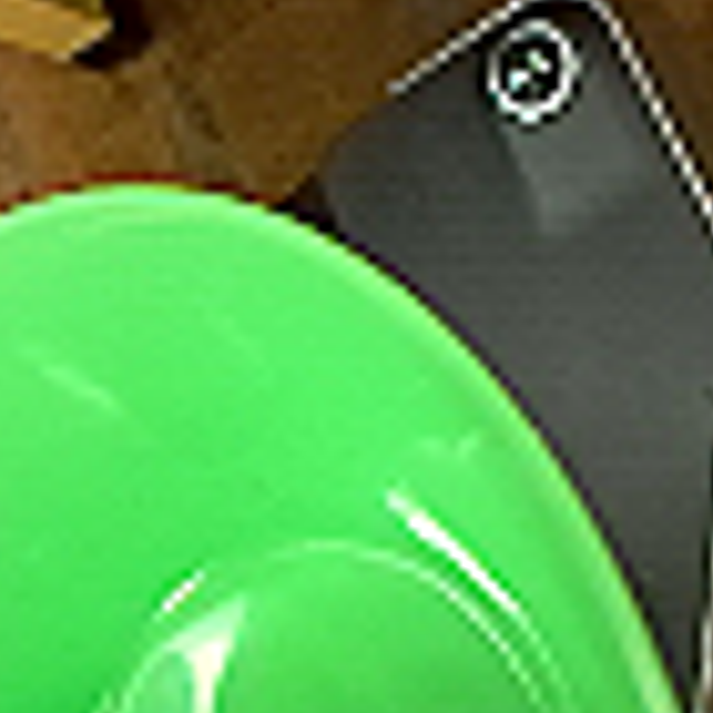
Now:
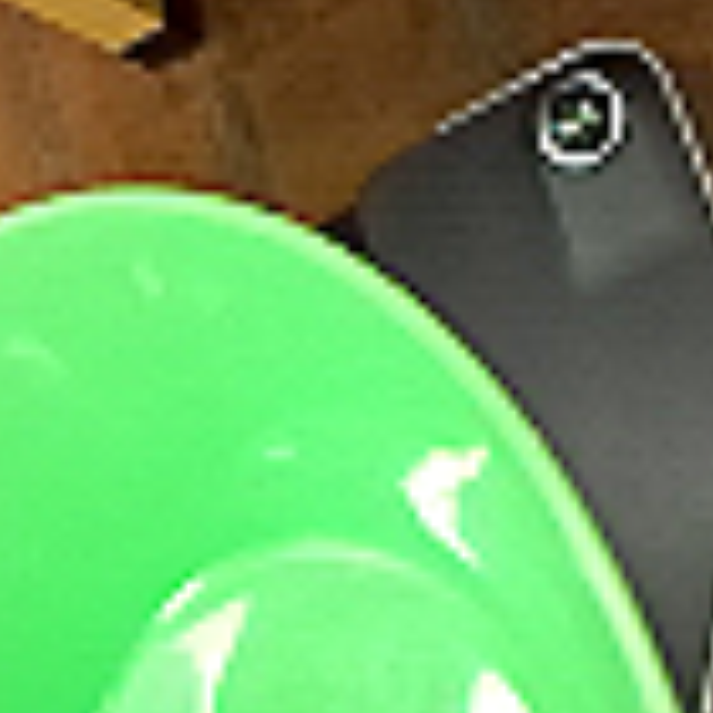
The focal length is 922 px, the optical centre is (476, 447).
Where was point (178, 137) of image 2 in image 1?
[136, 137]
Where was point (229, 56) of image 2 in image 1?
[178, 52]
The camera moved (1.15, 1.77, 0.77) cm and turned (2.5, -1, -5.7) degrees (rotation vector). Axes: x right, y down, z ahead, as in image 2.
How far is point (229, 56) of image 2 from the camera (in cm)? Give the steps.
Same point in image 1: (178, 52)
Lens distortion: small
Without the rotation = (178, 52) rotated by (-2.5, 1, 5.7) degrees = (239, 75)
Disparity in y = 75 - 56 = 19 px
Pixels from centre = 75 - 447 = -372 px
Depth = (focal length · move down - pixels from centre · move ahead) / disparity = (922 · 1.77 - (-372) · 0.77) / 19 = (1631.94 - (-286.44)) / 19 = 1918.38 / 19 = 101.0 cm
